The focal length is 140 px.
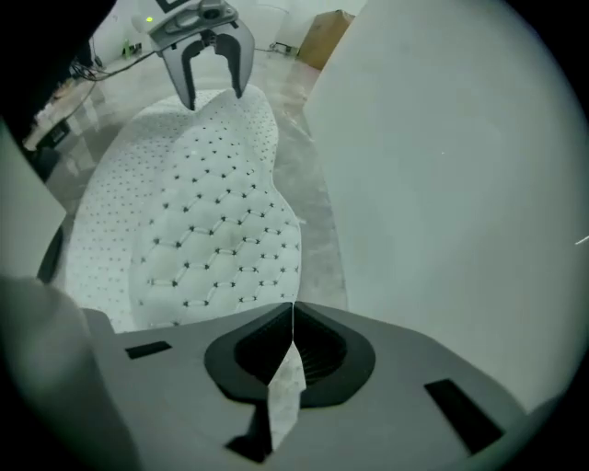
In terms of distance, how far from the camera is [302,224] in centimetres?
20.6

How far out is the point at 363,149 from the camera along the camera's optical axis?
0.16m

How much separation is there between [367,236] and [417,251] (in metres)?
0.06

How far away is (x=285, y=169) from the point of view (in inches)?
8.88

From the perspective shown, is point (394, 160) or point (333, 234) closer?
point (394, 160)

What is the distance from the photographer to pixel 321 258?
0.20m

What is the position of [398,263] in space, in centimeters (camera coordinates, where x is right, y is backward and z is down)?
(11.1, -12.4, 3.1)

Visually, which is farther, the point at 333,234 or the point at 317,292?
the point at 333,234

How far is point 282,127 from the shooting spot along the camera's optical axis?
0.26 meters

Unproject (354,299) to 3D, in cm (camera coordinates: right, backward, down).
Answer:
(8.7, -17.5, 9.1)

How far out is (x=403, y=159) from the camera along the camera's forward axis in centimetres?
11.4

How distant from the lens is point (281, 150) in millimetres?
237

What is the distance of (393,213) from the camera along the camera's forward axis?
131 mm

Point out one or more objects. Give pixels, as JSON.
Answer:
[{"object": "tub wall", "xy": [442, 166]}, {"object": "cardboard box", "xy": [327, 38]}, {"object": "mat", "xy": [203, 222]}]

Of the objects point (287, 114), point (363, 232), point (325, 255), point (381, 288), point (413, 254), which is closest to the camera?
point (413, 254)

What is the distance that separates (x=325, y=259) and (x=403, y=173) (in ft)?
0.49

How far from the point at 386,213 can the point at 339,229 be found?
8.2 cm

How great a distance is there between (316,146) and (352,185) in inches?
5.91
